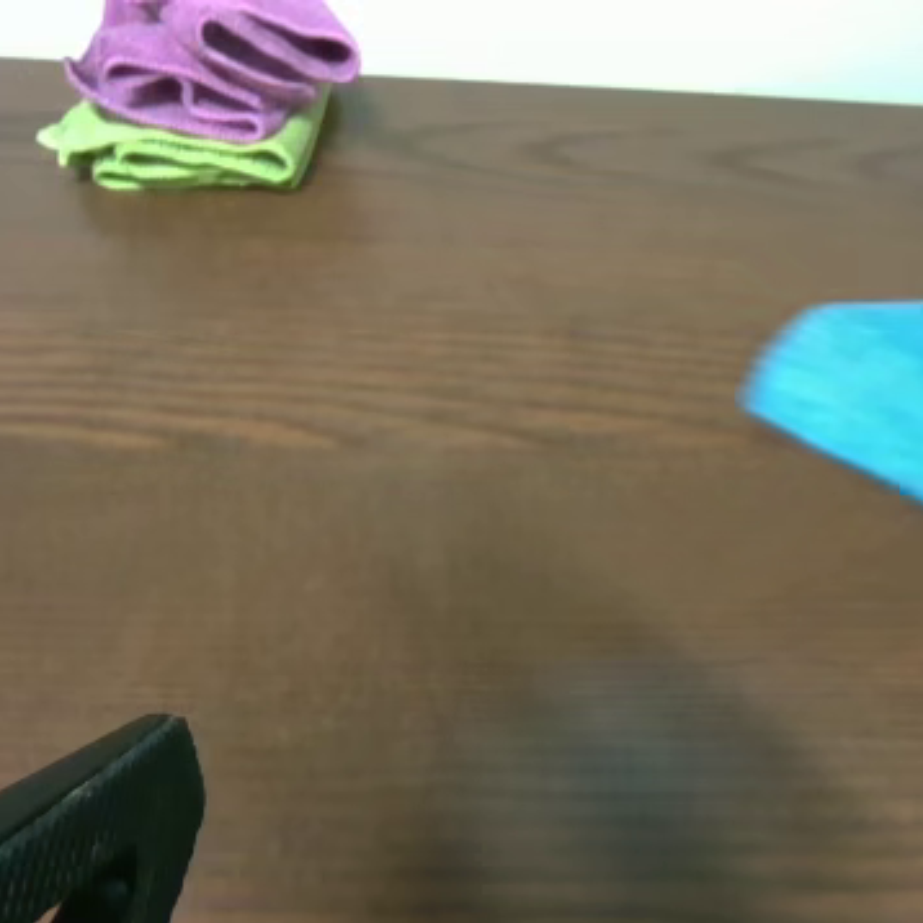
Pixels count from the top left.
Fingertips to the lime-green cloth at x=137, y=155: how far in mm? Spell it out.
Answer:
four hundred thirty-two millimetres
